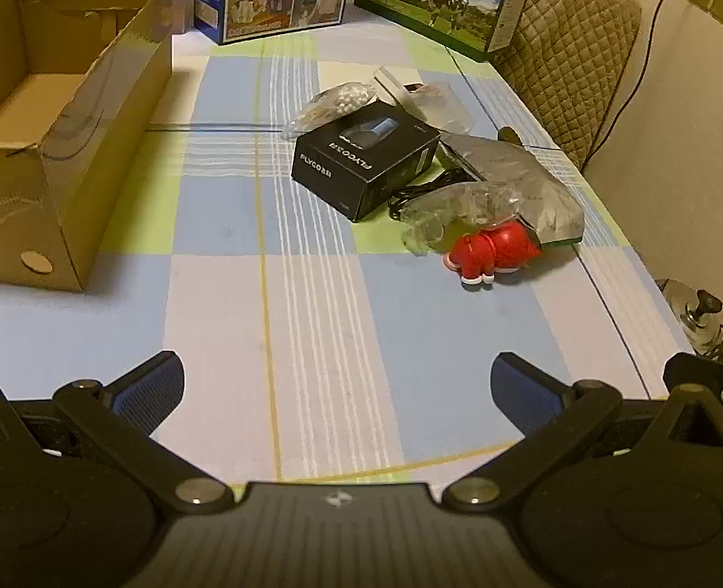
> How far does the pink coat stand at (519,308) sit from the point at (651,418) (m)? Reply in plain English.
No pink coat stand in view, so I can't say.
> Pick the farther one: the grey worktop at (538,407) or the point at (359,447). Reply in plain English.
The camera can't see the grey worktop from here.
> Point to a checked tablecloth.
(288,296)
